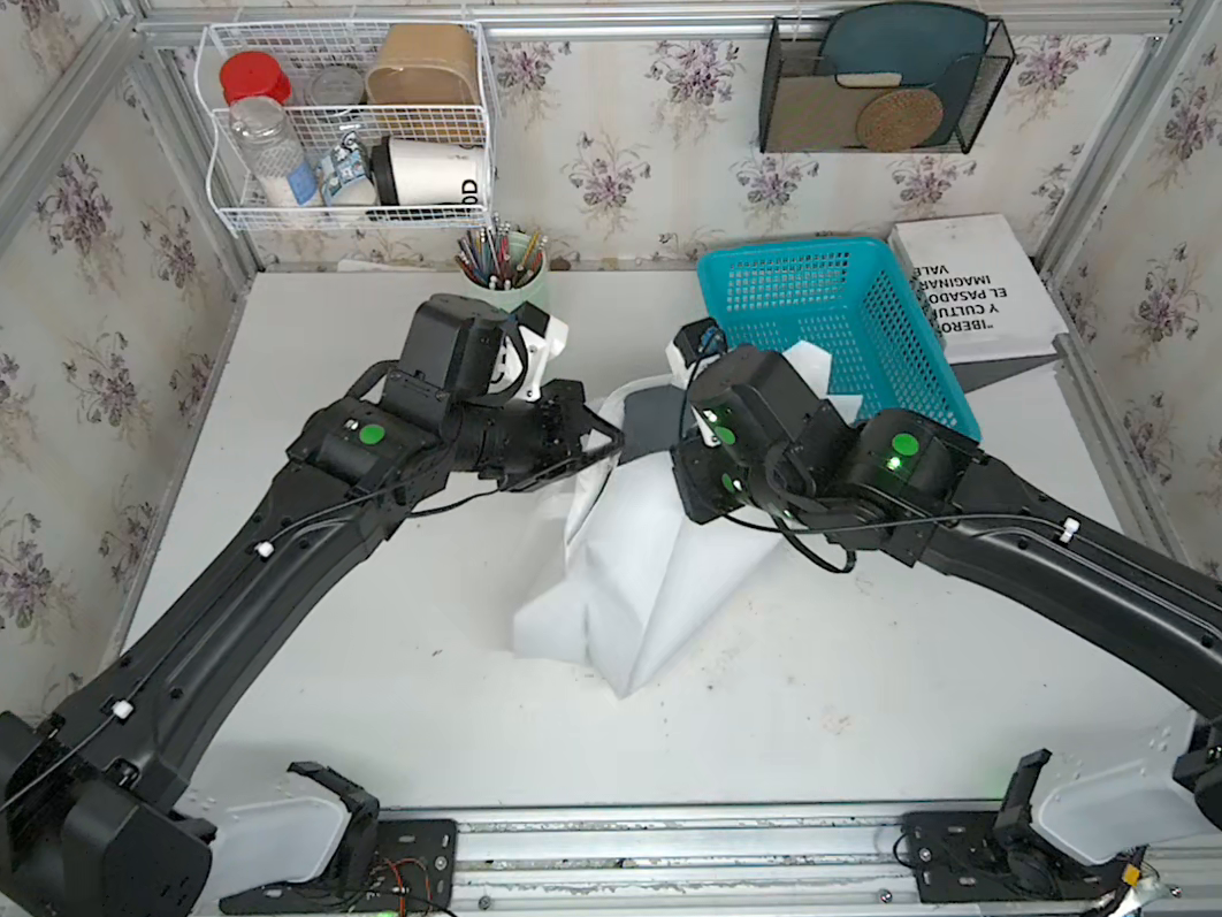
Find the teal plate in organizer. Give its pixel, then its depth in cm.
(913, 46), 94.5 cm
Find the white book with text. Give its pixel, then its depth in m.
(985, 295), 1.087 m
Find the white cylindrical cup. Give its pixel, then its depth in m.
(403, 173), 0.938 m
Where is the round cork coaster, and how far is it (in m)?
(888, 120), 0.993 m
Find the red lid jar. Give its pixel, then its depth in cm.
(246, 74), 94.0 cm
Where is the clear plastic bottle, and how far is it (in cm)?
(269, 155), 93.3 cm
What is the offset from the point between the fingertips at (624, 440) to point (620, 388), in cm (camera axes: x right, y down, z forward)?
-0.3, -4.4, 1.6
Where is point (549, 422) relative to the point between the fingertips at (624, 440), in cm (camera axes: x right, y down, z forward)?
-5.8, -2.3, -8.0
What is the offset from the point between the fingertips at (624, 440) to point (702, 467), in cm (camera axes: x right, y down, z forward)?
5.9, 1.1, -8.9
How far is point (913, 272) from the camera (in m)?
1.121
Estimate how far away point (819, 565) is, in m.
0.591
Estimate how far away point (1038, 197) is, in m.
1.193
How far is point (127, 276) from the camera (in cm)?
97.8
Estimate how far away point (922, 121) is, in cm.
99.1
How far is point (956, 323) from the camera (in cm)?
105.4
